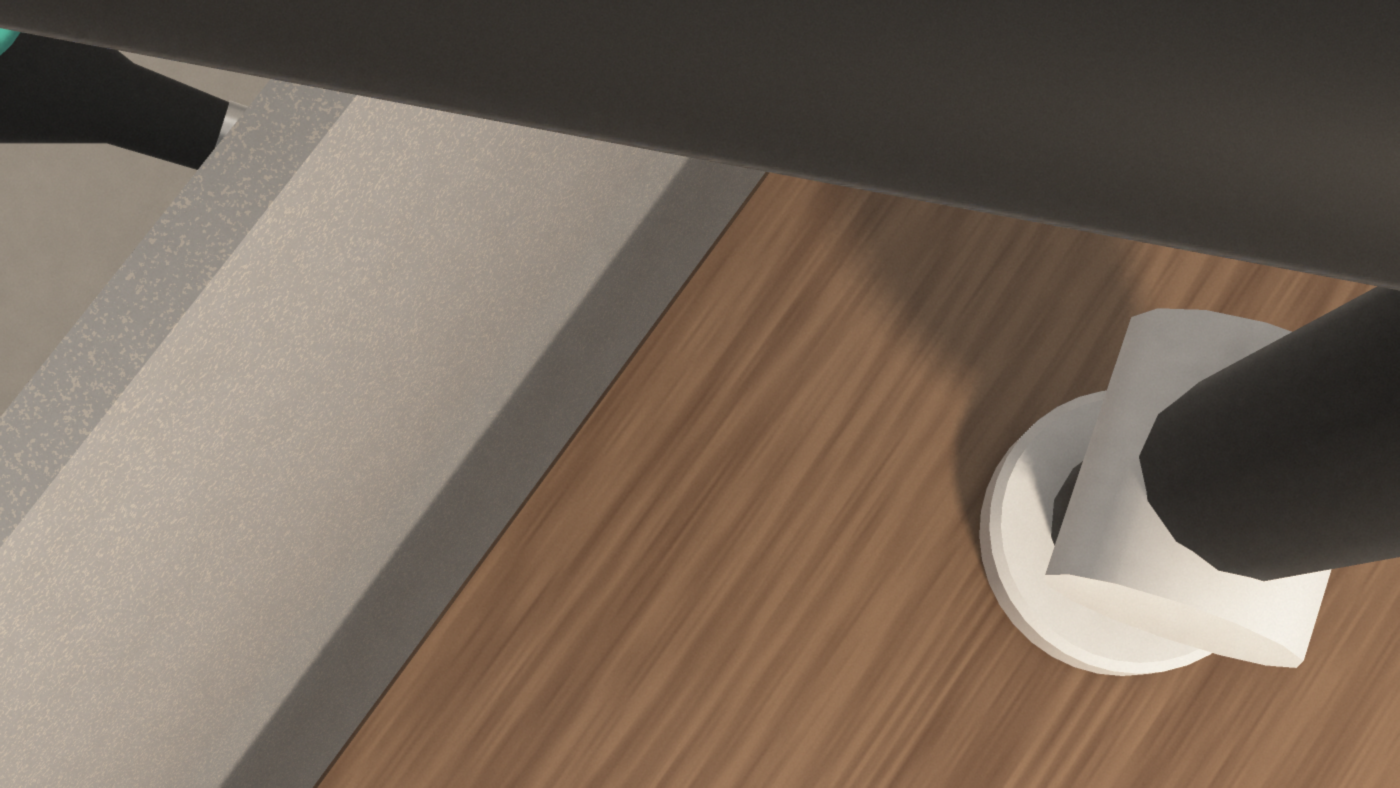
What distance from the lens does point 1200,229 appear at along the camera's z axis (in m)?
0.262

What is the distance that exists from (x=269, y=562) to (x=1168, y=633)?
1.034ft

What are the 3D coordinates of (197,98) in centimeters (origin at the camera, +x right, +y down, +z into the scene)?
(-18.9, -11.1, 66.1)

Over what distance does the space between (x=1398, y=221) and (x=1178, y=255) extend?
529mm

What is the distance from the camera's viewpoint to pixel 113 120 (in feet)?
2.129

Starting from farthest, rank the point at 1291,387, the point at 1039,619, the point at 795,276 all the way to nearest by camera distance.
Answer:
the point at 795,276 → the point at 1039,619 → the point at 1291,387

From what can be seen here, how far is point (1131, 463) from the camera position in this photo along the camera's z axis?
567 mm

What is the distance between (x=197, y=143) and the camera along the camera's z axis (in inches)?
25.95

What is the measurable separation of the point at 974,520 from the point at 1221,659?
11.6 centimetres

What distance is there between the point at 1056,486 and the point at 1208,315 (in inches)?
5.99

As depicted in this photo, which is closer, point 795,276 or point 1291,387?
point 1291,387

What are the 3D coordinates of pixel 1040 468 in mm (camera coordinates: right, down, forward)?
(137, 30, 707)

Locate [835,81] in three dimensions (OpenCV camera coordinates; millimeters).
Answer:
(20, -47, 264)

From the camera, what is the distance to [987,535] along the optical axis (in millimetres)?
713

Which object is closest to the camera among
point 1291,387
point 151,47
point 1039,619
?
point 151,47

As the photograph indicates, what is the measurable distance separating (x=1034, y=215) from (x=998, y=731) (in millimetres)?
481

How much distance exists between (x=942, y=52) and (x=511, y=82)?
7.5 centimetres

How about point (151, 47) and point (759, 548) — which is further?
point (759, 548)

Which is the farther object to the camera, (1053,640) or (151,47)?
(1053,640)

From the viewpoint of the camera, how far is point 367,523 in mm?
705

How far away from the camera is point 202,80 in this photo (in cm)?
169.2

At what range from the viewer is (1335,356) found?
0.417 meters

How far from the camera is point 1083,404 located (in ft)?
2.337
